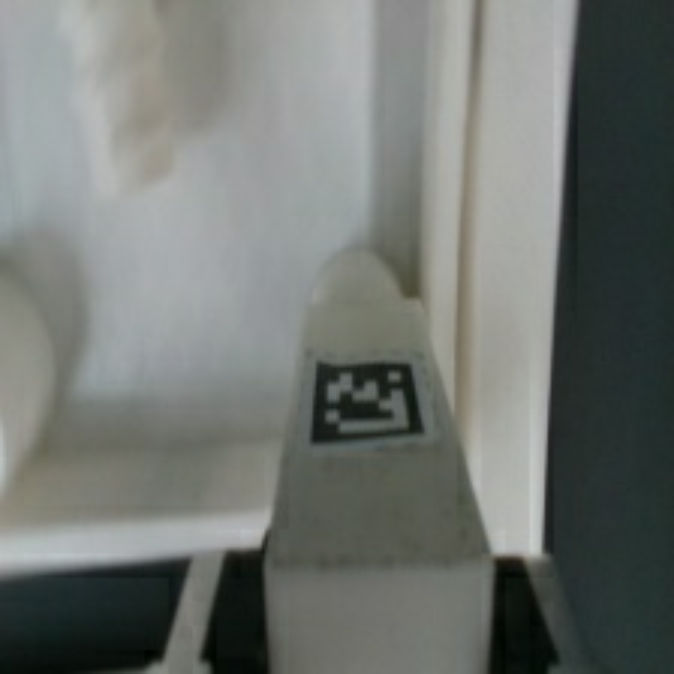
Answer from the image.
depth reading for point <37, 558>	6.2 inches
farther from viewpoint point <332, 70> vs point <227, 476>	point <227, 476>
point <79, 151> z distance from camera	5.5 inches
camera-to-point <127, 320> distance	5.9 inches
point <49, 248> z-depth	5.7 inches
